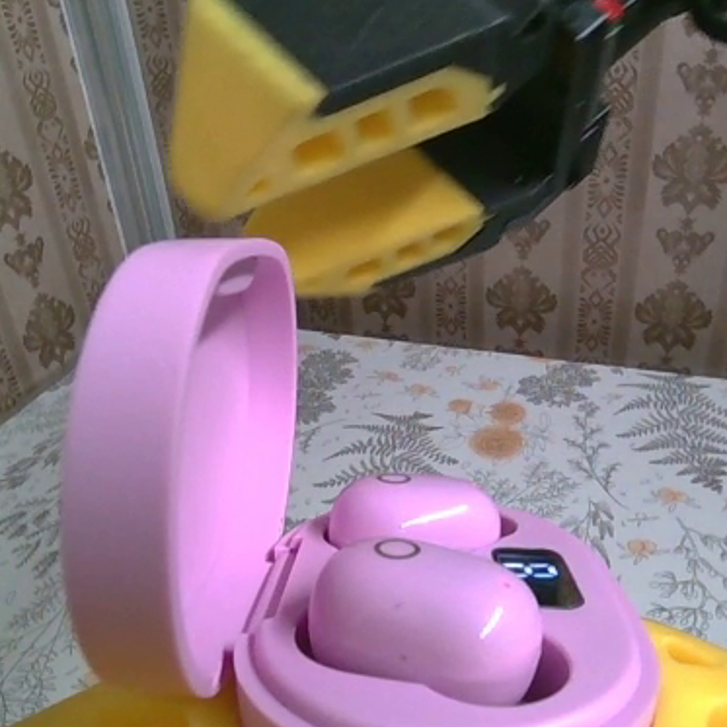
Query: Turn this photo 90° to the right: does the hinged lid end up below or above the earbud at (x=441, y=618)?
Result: Above.
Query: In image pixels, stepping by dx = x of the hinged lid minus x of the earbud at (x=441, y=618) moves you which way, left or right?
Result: Left.
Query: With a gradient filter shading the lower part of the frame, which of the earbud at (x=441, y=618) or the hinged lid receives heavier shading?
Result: The earbud.
